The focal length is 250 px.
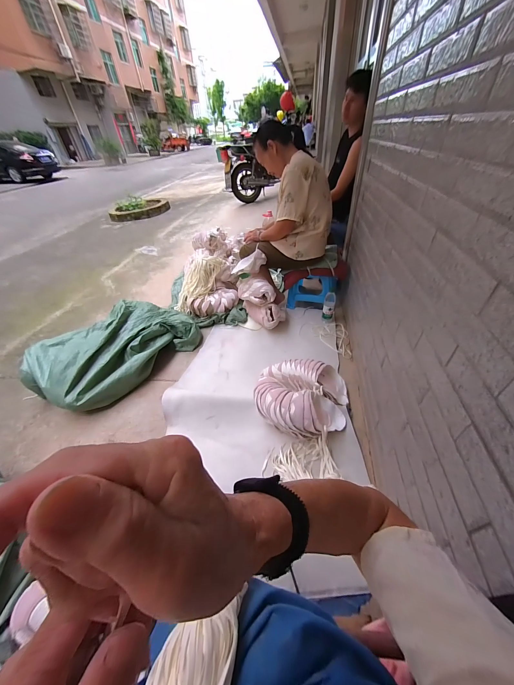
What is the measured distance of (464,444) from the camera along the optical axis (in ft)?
1.380

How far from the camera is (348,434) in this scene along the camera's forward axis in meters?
0.947

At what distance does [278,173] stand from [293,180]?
7.78 inches

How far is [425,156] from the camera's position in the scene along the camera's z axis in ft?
2.086

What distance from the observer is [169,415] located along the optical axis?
1.088 metres

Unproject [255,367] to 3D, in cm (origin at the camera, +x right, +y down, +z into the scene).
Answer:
(-0.8, 13.3, 133.0)

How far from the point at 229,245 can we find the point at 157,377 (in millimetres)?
1394

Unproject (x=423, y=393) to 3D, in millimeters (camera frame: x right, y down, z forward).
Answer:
(382, 118, 564)

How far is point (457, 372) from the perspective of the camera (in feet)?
1.494

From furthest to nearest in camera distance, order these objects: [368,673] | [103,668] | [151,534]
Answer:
1. [368,673]
2. [103,668]
3. [151,534]

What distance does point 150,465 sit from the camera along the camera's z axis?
9.7 centimetres

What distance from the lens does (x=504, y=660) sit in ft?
0.464

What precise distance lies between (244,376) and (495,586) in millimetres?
1028

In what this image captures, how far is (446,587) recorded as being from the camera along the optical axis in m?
0.180

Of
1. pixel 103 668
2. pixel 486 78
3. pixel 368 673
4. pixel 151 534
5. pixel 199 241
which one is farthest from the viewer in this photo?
pixel 199 241

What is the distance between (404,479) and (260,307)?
3.515 ft

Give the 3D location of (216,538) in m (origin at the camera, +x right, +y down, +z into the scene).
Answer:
(-0.017, 0.083, 0.104)

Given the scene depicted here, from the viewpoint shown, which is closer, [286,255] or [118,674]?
[118,674]

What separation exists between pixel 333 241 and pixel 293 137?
3.214ft

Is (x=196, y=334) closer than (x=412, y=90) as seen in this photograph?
No

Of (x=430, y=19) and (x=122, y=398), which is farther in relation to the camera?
(x=122, y=398)

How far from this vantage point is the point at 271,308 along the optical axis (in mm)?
1412

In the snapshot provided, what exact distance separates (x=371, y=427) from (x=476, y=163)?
81.8 centimetres
